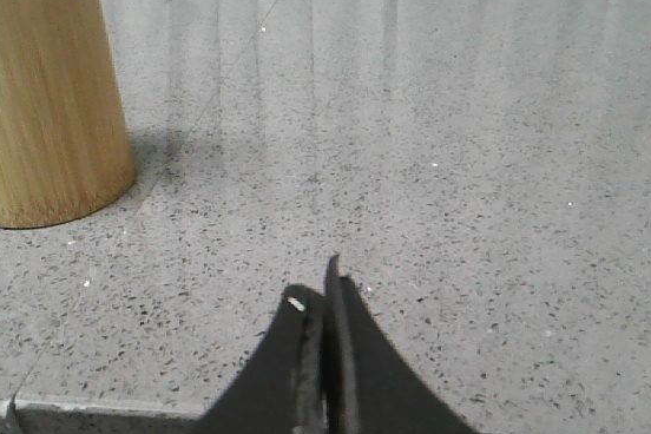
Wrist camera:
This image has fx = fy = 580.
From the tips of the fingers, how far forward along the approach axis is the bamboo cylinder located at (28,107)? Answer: Close to 5.7 in.
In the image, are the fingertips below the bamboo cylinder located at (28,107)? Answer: Yes.
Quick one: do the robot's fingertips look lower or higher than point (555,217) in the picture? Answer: The robot's fingertips are lower in the picture.
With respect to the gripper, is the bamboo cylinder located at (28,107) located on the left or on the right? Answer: Left!
